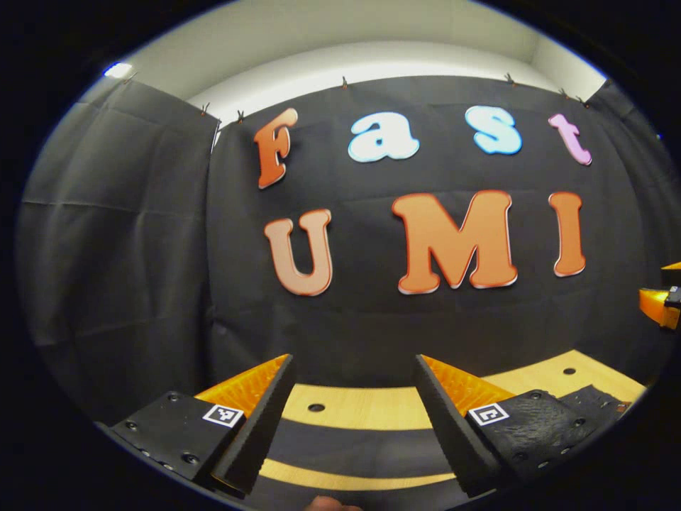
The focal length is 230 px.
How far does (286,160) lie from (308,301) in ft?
1.884

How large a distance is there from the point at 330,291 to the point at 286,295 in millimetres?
162

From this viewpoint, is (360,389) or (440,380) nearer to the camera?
(440,380)

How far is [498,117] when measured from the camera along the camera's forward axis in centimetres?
48.4

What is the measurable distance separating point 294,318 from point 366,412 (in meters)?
0.415

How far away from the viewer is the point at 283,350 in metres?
0.722

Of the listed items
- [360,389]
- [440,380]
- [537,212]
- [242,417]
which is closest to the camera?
[242,417]

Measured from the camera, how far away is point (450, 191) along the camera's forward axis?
1.833ft

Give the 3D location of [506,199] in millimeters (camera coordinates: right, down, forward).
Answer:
(462, -184, 495)

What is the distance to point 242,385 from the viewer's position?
0.315 ft

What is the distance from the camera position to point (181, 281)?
69.5cm

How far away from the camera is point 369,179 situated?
646 millimetres

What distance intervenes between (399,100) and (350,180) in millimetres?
416

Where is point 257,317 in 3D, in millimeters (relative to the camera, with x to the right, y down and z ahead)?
(-305, 256, 766)

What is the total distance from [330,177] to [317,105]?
1.340 ft

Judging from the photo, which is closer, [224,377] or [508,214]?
[508,214]

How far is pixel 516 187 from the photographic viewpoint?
480mm

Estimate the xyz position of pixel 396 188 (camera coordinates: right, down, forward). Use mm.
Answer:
(159, -220, 615)

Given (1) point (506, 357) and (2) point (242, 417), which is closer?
(2) point (242, 417)

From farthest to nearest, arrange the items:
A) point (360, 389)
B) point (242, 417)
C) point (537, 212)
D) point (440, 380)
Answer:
point (360, 389), point (537, 212), point (440, 380), point (242, 417)

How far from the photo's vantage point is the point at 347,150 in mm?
676

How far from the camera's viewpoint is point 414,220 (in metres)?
0.591

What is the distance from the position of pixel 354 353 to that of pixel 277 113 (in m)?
1.109
